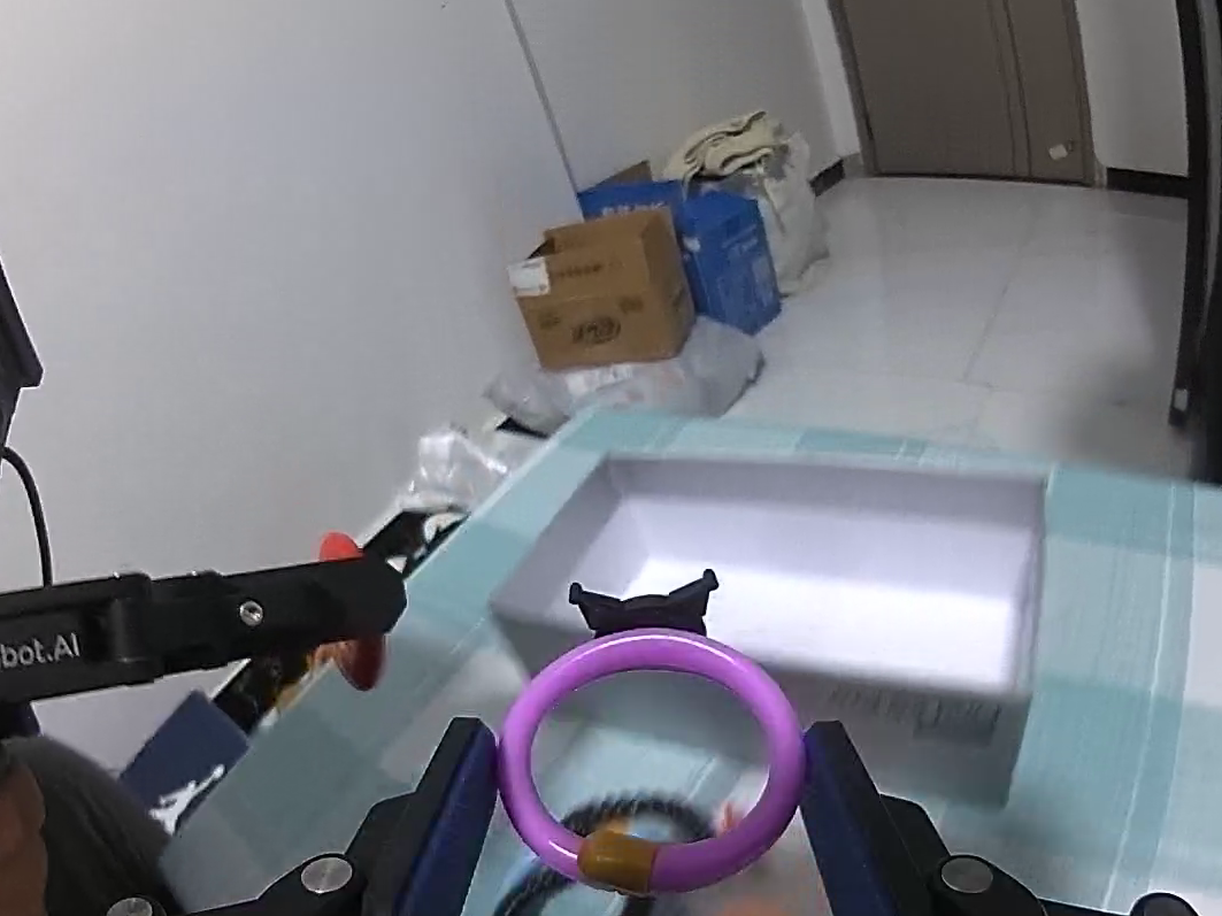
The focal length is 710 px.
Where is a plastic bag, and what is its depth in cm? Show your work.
Pixel: (719, 362)
Opposite edges: (508, 415), (760, 354)
Size in pixels = √((760 − 508)² + (415 − 354)²) = 259 px
Real size ≈ 46.7 cm
Distance from the camera = focal length × real size / size in pixels = 710 × 46.7 / 259 = 128.0 cm
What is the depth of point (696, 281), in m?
1.261
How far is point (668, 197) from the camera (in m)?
1.196
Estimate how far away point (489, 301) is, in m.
1.205
